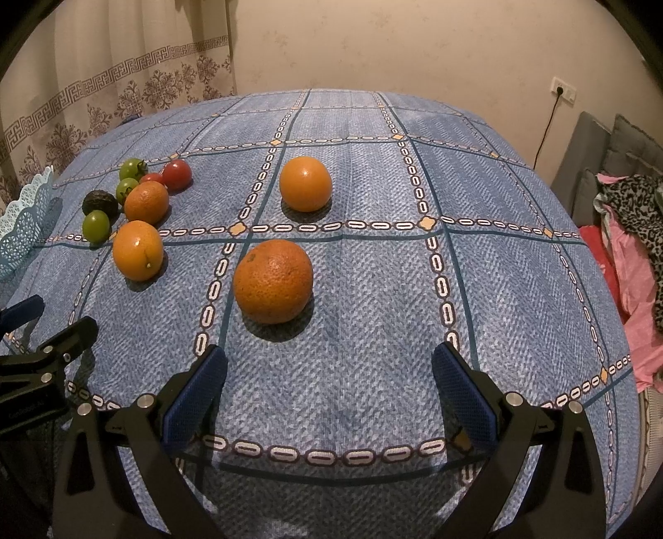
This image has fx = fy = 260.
more distant: the surface at (333, 310) or the surface at (298, 209): the surface at (298, 209)
the surface at (187, 213) camera depth: 0.174 m
excess range of the surface at (516, 198) relative to the surface at (541, 348): 0.083 m
the surface at (237, 222) distance from lens: 0.167 m
camera-to-surface at (222, 163) distance: 0.220 m
measured distance the surface at (237, 222) to the surface at (333, 310): 0.094 m
range the surface at (541, 348) to the surface at (222, 163): 0.294 m
